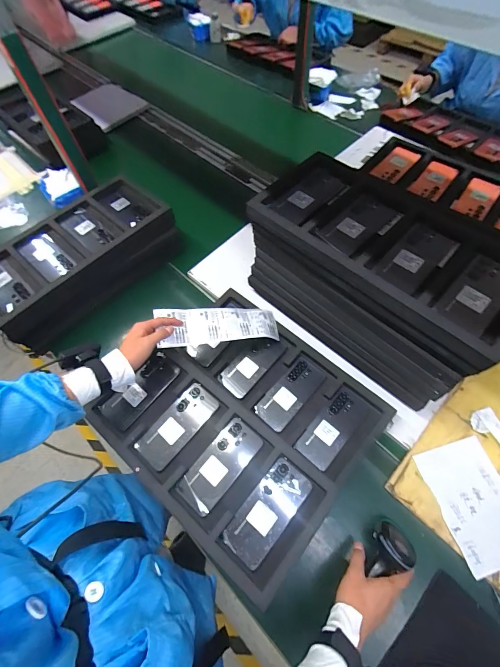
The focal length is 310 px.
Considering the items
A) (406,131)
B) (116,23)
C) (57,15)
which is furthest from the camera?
(116,23)

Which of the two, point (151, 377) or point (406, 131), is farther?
point (406, 131)

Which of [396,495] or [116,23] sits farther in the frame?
[116,23]

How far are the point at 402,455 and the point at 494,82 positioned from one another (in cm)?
130.4

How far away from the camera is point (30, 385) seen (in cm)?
46.2

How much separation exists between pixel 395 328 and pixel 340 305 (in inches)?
4.69

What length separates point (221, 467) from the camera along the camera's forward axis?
585 mm

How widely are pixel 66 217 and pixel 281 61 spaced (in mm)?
1276

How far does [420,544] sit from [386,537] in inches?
3.63

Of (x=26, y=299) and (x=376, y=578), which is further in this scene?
(x=26, y=299)

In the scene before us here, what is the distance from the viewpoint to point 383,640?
0.52 m

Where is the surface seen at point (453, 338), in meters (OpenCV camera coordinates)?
(0.300, 0.008, 0.460)

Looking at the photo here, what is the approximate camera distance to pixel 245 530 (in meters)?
0.53

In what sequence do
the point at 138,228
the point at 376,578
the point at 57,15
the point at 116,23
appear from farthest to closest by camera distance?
the point at 116,23
the point at 57,15
the point at 138,228
the point at 376,578

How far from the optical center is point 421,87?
1.20 metres

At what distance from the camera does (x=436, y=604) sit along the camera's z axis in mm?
537

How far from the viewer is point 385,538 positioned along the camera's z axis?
535 mm

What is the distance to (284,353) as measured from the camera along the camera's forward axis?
2.403 ft

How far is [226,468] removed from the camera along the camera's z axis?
0.58 meters

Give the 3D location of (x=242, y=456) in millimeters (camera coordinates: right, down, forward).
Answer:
(-14, 233, 591)

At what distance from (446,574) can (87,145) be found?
1.68 m

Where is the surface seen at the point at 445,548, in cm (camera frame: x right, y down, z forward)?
(35.7, 39.2, 57.0)

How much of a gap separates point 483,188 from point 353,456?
2.503 ft
